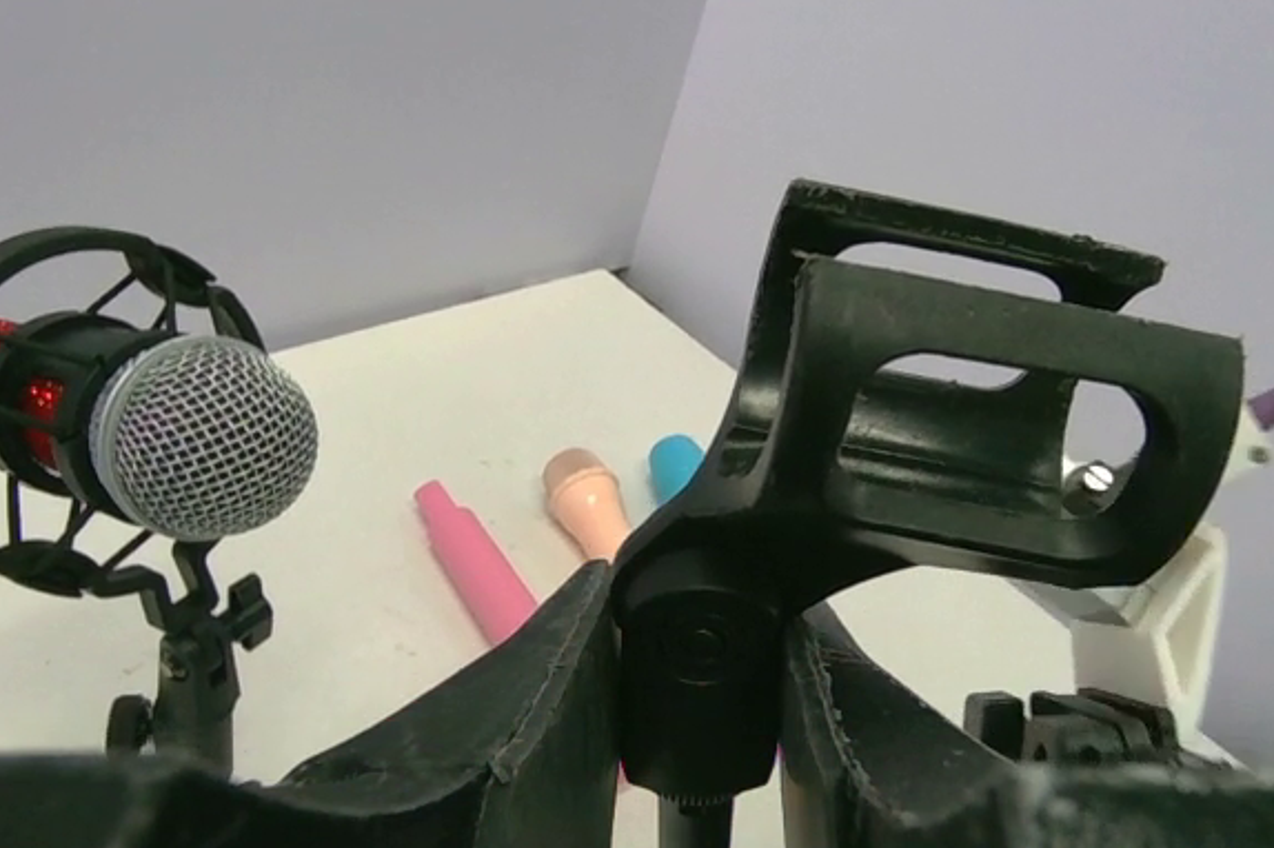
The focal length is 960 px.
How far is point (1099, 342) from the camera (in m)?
0.089
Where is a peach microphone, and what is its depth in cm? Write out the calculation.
Position in the image: (580, 485)
Edges: (552, 514), (621, 496)
Span in pixels = sqrt((621 - 552)**2 + (514 - 496)**2) = 71 px
Actual span ~ 4.7 cm
Depth = focal length * actual span / span in pixels = 960 * 4.7 / 71 = 63.5 cm
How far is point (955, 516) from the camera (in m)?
0.102
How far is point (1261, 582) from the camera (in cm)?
69.2
